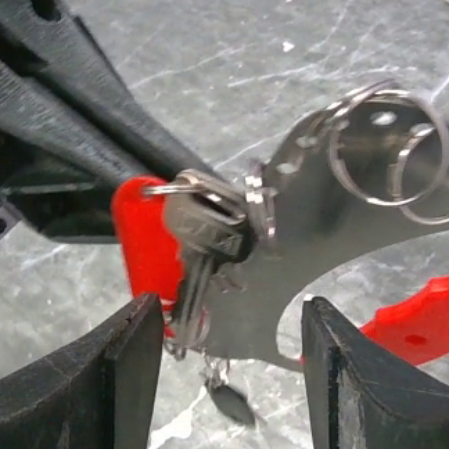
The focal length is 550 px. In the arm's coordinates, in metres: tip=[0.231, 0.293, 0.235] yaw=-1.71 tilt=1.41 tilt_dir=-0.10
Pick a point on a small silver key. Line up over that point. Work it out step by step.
Small silver key: pixel (198, 263)
Going straight down, the gripper lands at: (260, 332)
Gap right in the image ≈ -0.012 m
Gap up in the image ≈ 0.010 m
Image right, in the arm's axes = (cos(yaw), sin(yaw)) = (cos(-1.71), sin(-1.71)) = (-0.139, -0.990)
Image up, in the arm's axes = (-sin(yaw), cos(yaw)) = (0.990, -0.139)
Move = gap right × image right + gap up × image up = -0.012 × (-0.139, -0.990) + 0.010 × (0.990, -0.139) = (0.012, 0.010) m
Goal = tip + move = (0.231, 0.293) + (0.012, 0.010) = (0.243, 0.303) m
Distance to move = √(0.012² + 0.010²) = 0.016 m
Lined up before the move (within 0.02 m)? 0.016 < 0.02, so yes
